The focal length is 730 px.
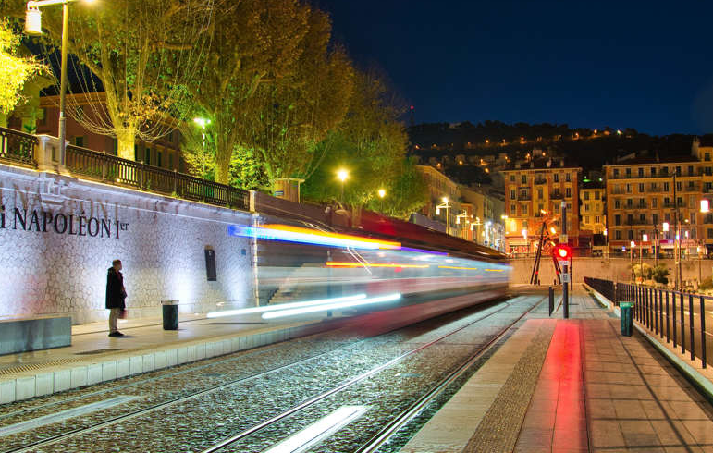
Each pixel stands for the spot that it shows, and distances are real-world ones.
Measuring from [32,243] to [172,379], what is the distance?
933 centimetres

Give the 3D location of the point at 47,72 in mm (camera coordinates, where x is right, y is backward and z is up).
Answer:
(-11783, -27681, 5875)

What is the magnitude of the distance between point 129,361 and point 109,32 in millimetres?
17116

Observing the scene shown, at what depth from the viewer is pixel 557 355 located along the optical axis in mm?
15906

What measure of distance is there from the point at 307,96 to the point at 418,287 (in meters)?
13.0

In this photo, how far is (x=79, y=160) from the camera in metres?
22.5

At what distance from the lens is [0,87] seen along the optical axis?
23.8 metres

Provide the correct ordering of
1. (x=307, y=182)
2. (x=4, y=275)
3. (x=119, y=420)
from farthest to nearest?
(x=307, y=182) > (x=4, y=275) > (x=119, y=420)

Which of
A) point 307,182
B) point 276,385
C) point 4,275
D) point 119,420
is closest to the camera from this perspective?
point 119,420

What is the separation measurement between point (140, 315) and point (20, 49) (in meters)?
11.7

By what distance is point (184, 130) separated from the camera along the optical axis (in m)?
38.3

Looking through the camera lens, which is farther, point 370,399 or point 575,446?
point 370,399

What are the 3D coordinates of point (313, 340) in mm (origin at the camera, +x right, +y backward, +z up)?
(-1139, -19667, -3047)

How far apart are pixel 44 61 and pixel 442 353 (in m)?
19.7

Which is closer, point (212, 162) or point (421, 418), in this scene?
point (421, 418)

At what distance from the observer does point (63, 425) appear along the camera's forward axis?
8.65 meters

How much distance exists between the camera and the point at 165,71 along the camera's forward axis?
3038 cm

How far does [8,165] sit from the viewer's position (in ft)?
61.0

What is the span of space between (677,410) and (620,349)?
781cm

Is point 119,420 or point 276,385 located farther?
point 276,385

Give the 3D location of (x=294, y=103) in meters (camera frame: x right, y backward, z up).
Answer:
(-3.46, -40.66, 6.89)

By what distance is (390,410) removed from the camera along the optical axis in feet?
31.2

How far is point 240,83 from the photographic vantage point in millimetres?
34864
